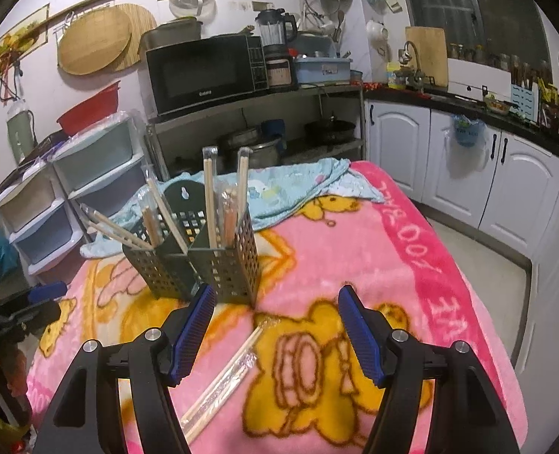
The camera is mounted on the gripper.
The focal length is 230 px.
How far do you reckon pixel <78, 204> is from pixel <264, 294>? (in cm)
about 81.6 centimetres

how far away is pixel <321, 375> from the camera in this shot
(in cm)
about 21.2 centimetres

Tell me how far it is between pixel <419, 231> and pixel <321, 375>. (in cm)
about 29.5 centimetres

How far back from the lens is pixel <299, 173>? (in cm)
about 61.8 centimetres

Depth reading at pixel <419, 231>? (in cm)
about 35.9 centimetres

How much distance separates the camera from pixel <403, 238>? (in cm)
about 36.5 centimetres

